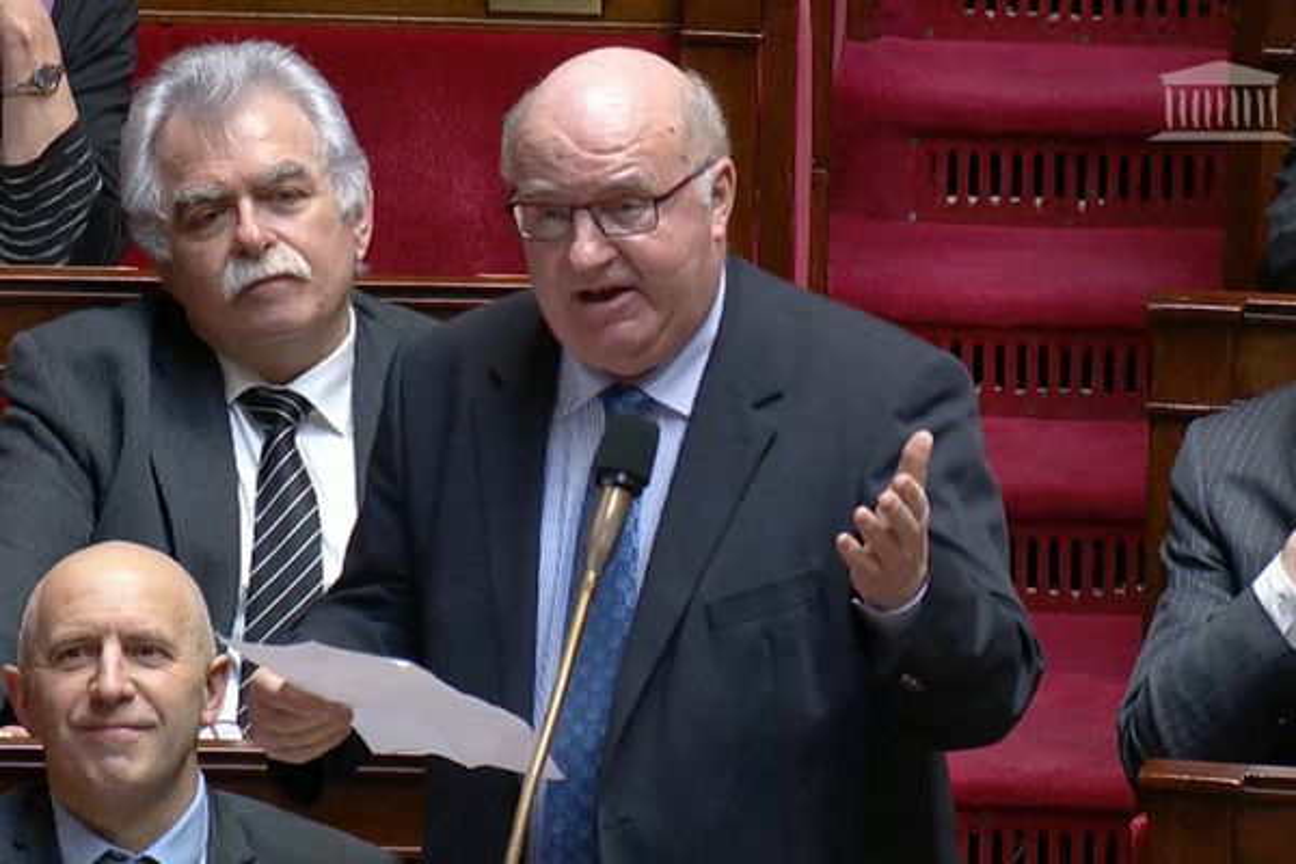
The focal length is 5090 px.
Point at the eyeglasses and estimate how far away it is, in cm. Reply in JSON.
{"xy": [599, 212], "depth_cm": 370.8}
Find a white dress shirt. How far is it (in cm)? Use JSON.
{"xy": [318, 461], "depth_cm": 457.0}
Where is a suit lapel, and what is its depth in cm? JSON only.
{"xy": [705, 487], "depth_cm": 375.1}
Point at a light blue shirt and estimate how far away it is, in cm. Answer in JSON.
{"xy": [577, 476], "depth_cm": 380.8}
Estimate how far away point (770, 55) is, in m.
5.475
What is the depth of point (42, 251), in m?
5.017
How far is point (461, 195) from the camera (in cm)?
545.4
